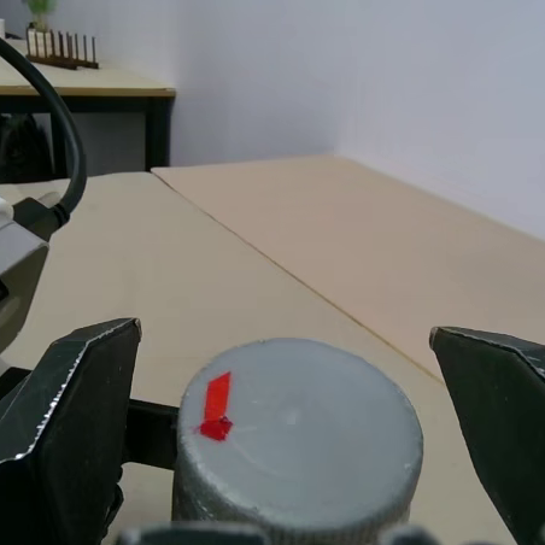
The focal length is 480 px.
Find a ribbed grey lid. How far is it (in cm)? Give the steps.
Pixel: (293, 445)
Edge pixels: (178, 437), (422, 456)
Span in pixels = sqrt((422 - 178)^2 + (456 - 437)^2) = 245 px
Physical span: about 4.6 cm
Depth = focal length * physical span / span in pixels = 480 * 4.6 / 245 = 9.0 cm
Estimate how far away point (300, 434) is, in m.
0.09
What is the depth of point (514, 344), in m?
0.08
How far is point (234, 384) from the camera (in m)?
0.09
